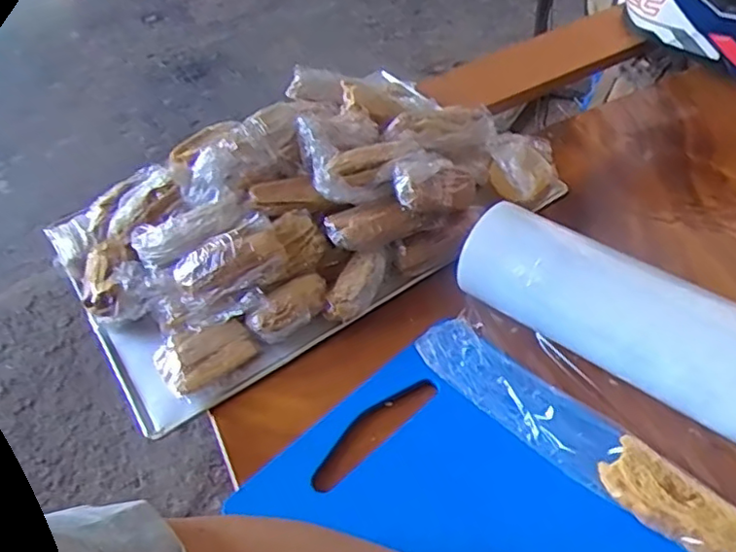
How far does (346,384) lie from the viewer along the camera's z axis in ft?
1.618

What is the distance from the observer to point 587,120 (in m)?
0.689

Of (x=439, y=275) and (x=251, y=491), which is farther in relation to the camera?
(x=439, y=275)

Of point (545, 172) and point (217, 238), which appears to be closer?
point (217, 238)

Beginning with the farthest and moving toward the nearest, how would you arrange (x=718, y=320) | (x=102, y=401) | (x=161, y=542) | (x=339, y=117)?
(x=102, y=401) → (x=339, y=117) → (x=718, y=320) → (x=161, y=542)

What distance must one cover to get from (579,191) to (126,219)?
43.4cm

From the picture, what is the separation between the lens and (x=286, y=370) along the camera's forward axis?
0.514 meters

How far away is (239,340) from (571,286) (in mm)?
268

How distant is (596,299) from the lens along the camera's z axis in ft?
1.448

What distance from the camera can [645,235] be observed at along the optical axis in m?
0.566

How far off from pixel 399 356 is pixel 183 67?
1.970m

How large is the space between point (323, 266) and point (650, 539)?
12.60 inches

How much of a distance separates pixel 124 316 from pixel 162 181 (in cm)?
12.2

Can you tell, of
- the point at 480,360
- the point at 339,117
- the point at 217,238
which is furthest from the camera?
the point at 339,117

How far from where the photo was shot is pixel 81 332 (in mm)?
1498

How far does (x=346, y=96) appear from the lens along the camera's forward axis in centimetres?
57.6

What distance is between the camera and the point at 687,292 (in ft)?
1.388

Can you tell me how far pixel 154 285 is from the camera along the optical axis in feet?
1.745

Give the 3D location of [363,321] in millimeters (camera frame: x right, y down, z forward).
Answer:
(-4, 39, 539)

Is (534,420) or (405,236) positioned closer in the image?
(534,420)

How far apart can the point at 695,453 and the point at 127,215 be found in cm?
49.5

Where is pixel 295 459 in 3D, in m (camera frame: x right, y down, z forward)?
(-0.052, 0.132, 0.448)

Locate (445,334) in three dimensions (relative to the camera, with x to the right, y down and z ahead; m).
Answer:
(0.059, 0.045, 0.476)
